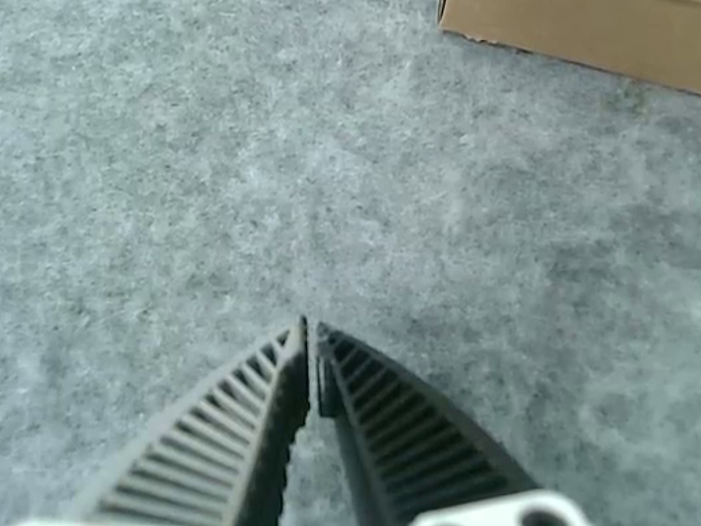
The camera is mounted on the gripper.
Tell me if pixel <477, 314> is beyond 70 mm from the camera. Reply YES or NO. YES
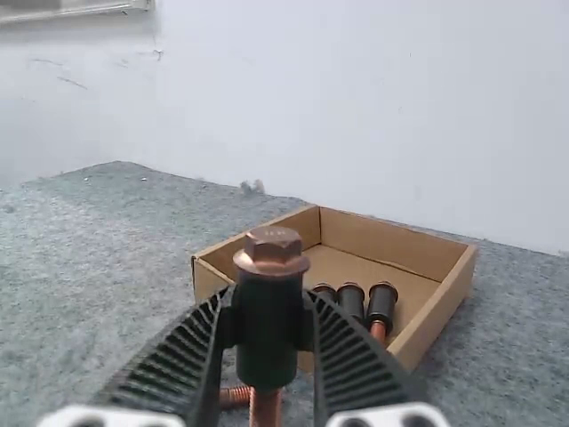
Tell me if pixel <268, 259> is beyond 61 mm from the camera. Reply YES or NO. YES
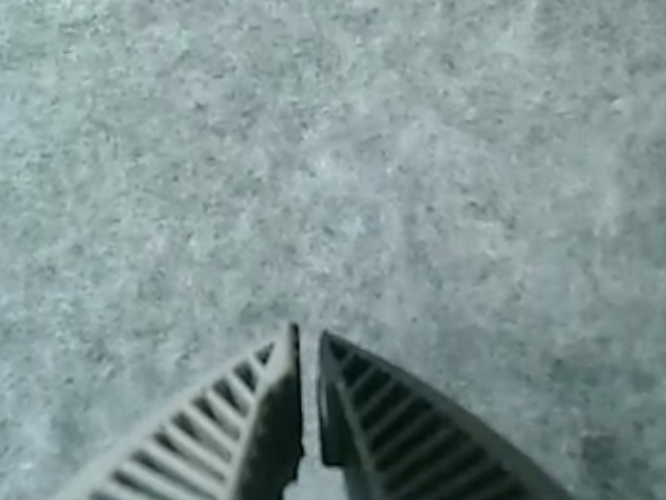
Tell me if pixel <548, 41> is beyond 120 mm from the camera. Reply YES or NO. YES
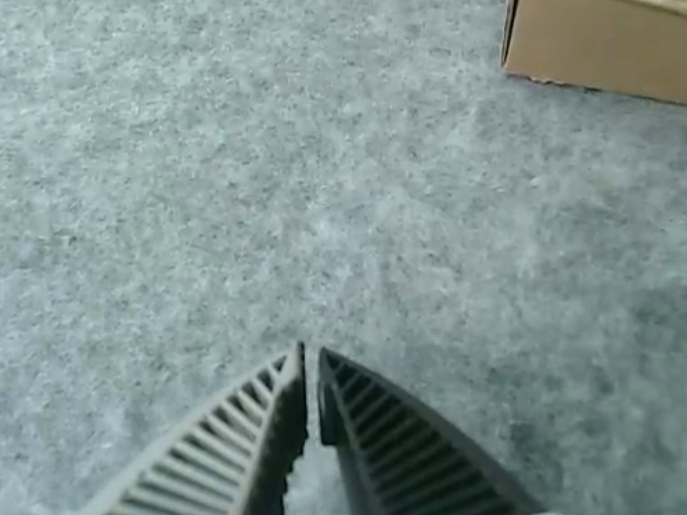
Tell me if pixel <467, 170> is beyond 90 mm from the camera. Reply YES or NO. YES
